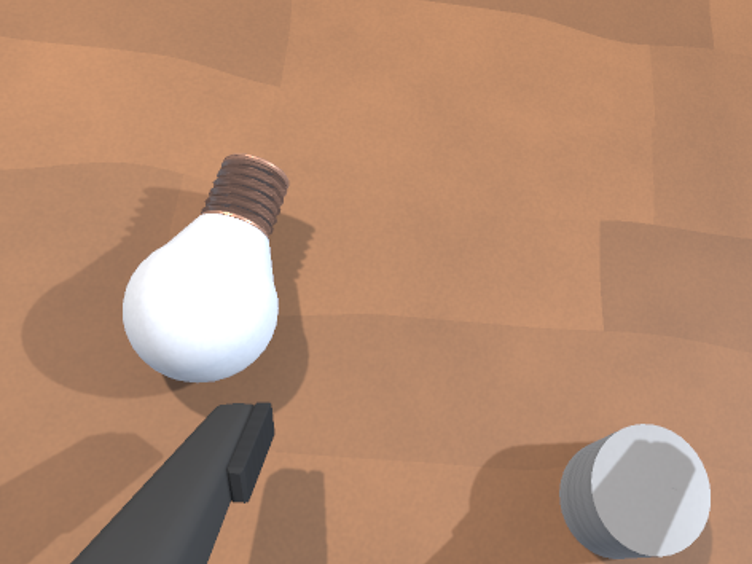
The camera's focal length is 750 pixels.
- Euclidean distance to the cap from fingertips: 2 cm.
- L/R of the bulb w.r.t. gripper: Left.
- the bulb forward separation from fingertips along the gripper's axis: 1 cm.
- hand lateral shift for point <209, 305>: Left 5 cm.
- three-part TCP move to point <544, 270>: Right 0 cm / up 0 cm / forward 4 cm.
